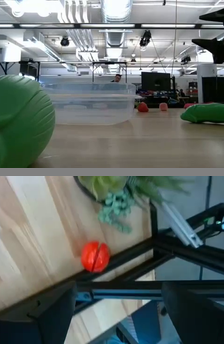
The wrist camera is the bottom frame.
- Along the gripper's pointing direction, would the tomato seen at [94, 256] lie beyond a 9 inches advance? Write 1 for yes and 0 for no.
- 0
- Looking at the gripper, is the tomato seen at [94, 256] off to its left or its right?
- left
